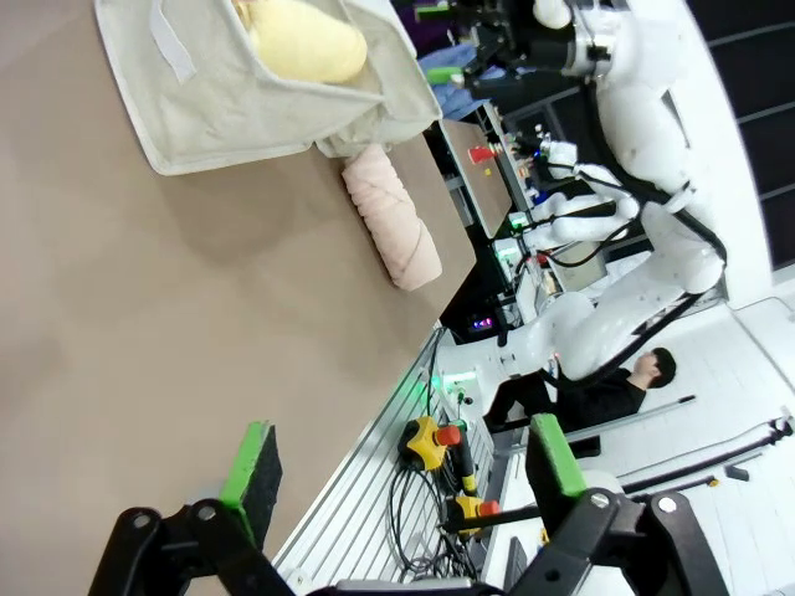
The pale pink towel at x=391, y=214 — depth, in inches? 24.6 in.
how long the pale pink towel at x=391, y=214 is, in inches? 8.2 in.
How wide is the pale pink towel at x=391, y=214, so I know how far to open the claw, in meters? 0.075 m.
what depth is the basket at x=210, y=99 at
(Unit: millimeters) 300 mm.
